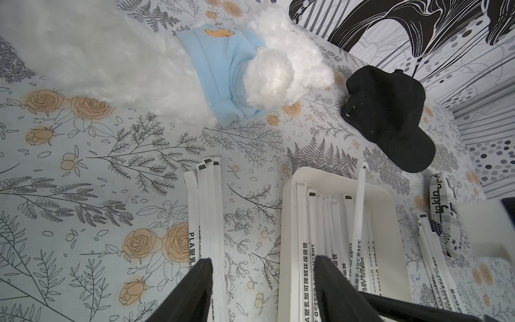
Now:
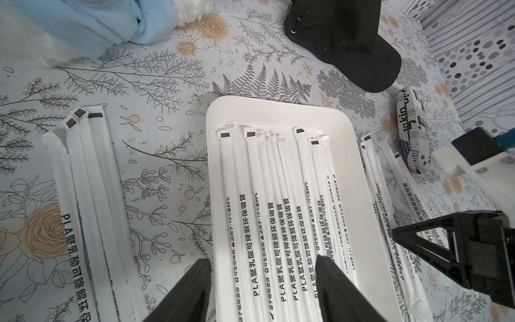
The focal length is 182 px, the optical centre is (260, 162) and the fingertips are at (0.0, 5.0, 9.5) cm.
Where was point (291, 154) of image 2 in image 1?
[341, 217]
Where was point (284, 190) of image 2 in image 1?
[334, 247]
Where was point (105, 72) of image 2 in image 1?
[222, 132]
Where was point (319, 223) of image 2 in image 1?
[360, 283]
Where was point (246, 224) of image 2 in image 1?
[306, 269]
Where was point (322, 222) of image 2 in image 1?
[362, 282]
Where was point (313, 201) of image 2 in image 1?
[355, 262]
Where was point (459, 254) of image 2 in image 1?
out of view
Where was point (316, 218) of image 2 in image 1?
[357, 277]
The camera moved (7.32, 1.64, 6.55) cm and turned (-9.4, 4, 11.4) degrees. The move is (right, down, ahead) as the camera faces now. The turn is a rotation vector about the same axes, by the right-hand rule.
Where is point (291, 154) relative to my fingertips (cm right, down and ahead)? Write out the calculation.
In image 1: (341, 217)
Lens distortion: small
With the camera's turn undone = (341, 217) rotated by (9.4, -4, -11.4) degrees = (330, 170)
Shift in x = 330 − 291 = 39 px
Pixels from centre = 330 − 260 = 70 px
Depth = (focal length × move right − pixels from centre × move ahead) / shift = (182 × 7.32 − 70 × 6.55) / 39 = (1332.24 − 458.5) / 39 = 873.74 / 39 = 22.4 cm
Right of the camera ≈ 3.9 cm
Down from the camera ≈ -0.8 cm
Offset = (right, down, depth) − fingertips = (3.9, -0.8, 22.4) − (0.0, 5.0, 9.5) = (3.9, -5.8, 12.9) cm
If I closed now, would that point be between the fingertips? no
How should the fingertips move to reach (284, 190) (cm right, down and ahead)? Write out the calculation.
In image 1: (334, 247)
Lens distortion: small
With the camera's turn undone = (334, 247) rotated by (9.4, -4, -11.4) degrees = (327, 198)
Shift in x = 327 − 284 = 43 px
Pixels from centre = 327 − 260 = 67 px
Depth = (focal length × move right − pixels from centre × move ahead) / shift = (182 × 7.32 − 67 × 6.55) / 43 = (1332.24 − 438.85) / 43 = 893.39 / 43 = 20.8 cm
Right of the camera ≈ 2.8 cm
Down from the camera ≈ 3.0 cm
Offset = (right, down, depth) − fingertips = (2.8, 3.0, 20.8) − (0.0, 5.0, 9.5) = (2.8, -2.0, 11.3) cm
If I closed now, would that point be between the fingertips? no
